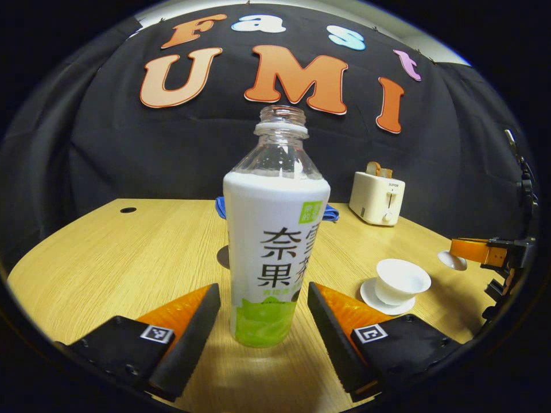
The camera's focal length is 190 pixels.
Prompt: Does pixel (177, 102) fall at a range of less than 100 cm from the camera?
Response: Yes

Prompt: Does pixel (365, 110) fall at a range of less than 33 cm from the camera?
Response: No

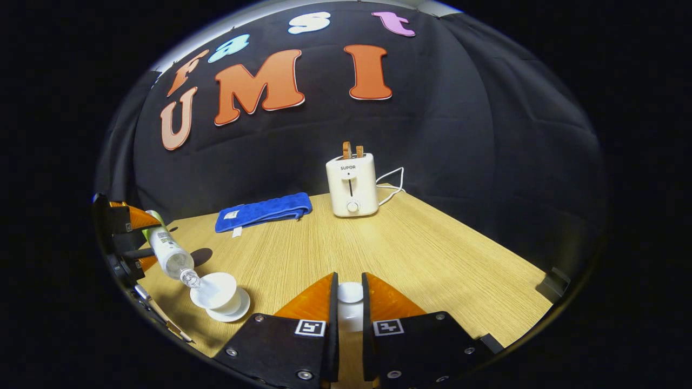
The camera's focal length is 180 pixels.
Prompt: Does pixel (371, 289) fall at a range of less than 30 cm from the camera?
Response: Yes

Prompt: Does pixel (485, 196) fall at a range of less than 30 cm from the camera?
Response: No

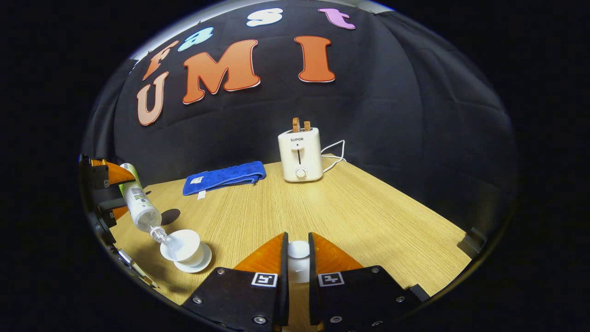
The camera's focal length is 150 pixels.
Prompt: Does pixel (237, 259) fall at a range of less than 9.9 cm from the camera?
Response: No

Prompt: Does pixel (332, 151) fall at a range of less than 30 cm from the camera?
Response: No

